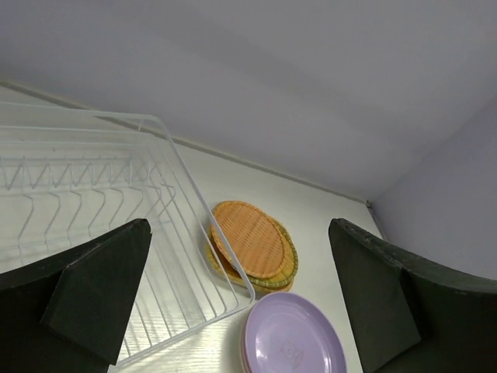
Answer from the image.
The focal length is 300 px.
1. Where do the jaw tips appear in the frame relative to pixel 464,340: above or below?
Above.
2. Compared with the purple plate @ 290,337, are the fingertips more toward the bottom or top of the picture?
Top.
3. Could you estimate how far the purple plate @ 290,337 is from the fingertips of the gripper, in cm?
Approximately 44.1 cm.
